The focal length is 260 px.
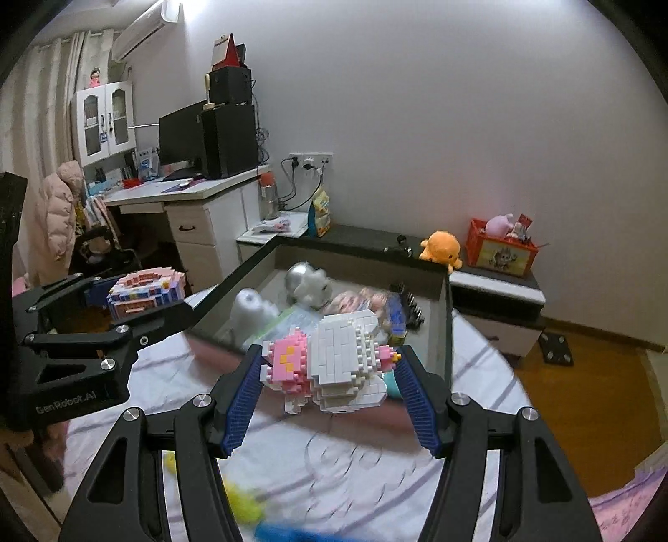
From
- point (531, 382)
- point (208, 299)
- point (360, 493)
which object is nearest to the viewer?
point (360, 493)

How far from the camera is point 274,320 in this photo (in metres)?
0.282

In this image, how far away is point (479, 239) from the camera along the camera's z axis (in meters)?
0.952

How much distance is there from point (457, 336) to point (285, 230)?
1020 mm

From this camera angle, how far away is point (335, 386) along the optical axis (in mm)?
90

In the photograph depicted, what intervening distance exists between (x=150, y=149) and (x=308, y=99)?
1439mm

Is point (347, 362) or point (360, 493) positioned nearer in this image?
point (347, 362)

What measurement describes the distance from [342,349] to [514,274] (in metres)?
1.207

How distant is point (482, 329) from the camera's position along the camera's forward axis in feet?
3.182

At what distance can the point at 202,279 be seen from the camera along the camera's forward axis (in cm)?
121.3

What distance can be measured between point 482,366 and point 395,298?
0.148m

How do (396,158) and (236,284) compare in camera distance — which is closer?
(236,284)

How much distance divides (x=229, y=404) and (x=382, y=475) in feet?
0.570

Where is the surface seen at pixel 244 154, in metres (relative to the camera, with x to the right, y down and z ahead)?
(-0.425, -0.667, 1.130)

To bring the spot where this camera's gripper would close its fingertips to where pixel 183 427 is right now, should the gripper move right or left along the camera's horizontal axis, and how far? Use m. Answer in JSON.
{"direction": "left", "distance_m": 0.043}

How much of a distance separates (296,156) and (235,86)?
0.512m

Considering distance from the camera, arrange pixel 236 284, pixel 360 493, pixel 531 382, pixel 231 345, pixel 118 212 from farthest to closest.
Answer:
pixel 118 212
pixel 531 382
pixel 236 284
pixel 231 345
pixel 360 493

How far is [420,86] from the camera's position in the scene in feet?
2.754

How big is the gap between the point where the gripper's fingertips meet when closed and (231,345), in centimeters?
13.6

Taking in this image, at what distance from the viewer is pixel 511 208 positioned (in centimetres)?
98.8

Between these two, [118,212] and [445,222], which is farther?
[118,212]

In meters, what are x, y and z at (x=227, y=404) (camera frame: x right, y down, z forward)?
(-0.032, 0.038, 0.071)

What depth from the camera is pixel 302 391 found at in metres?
0.097

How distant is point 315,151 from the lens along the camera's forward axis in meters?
1.189

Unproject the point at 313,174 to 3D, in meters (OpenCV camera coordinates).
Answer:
(-0.079, -0.580, 1.250)

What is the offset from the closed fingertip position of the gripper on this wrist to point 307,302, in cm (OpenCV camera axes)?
(-2.7, -1.6, 18.9)

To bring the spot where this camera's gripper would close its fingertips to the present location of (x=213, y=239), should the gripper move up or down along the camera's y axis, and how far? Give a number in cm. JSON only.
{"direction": "up", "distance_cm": 23.9}
